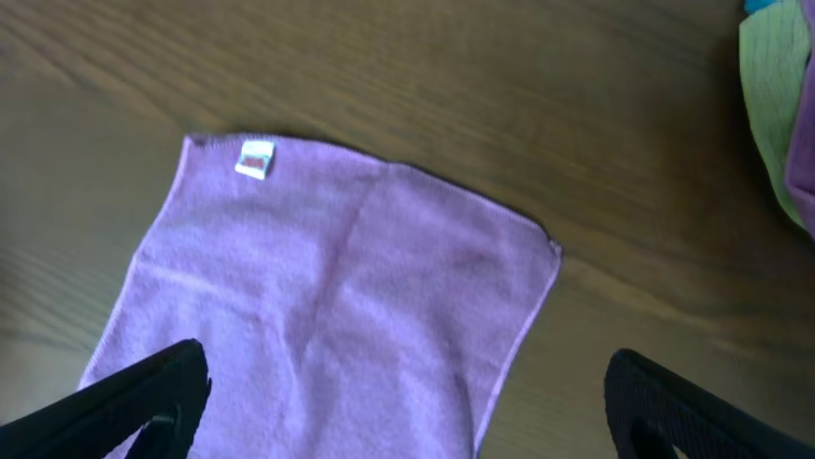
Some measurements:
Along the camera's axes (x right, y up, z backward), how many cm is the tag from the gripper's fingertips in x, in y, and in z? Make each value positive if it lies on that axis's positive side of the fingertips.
(-10.8, 8.2, -20.8)
